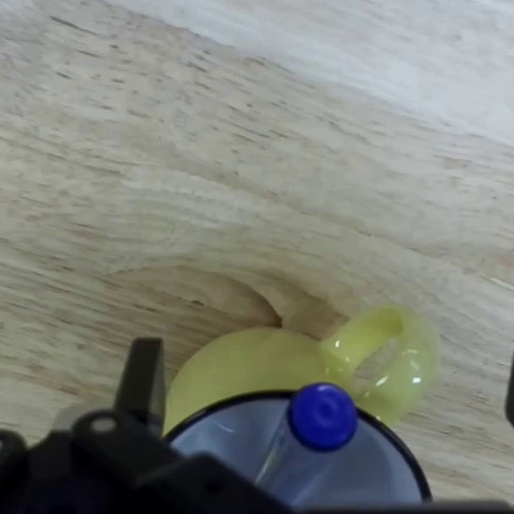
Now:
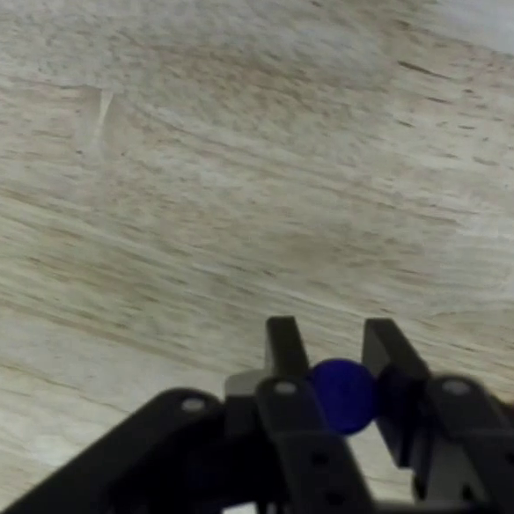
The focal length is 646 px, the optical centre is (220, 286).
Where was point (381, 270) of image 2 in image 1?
[58, 224]
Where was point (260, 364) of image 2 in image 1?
out of view
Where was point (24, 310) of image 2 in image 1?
out of view
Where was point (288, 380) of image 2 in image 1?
on the gripper
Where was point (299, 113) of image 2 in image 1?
out of view
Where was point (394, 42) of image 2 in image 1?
out of view
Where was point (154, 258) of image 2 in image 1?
out of view
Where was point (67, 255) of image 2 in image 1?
out of view
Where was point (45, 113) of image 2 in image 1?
out of view
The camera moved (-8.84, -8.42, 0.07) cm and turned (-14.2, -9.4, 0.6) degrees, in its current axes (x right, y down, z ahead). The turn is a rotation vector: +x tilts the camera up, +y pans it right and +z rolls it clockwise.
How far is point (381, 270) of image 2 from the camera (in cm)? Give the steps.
Same point in image 1: (58, 224)
Lens distortion: small
With the camera's turn undone = (58, 224) rotated by (14.2, 9.4, -0.6) degrees = (160, 60)
Disparity in x = 160 - 381 = -221 px
Pixels from centre = 160 - 220 = -60 px
Depth = (focal length × move right - pixels from centre × move ahead) / disparity = (646 × (-8.84) - (-60) × 0.07) / (-221) = (-5710.64 - (-4.2)) / (-221) = -5706.44 / (-221) = 25.8 cm
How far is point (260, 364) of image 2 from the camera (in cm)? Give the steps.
Same point in image 1: out of view, so can't triangulate
Estimated depth ≈ 28.9 cm
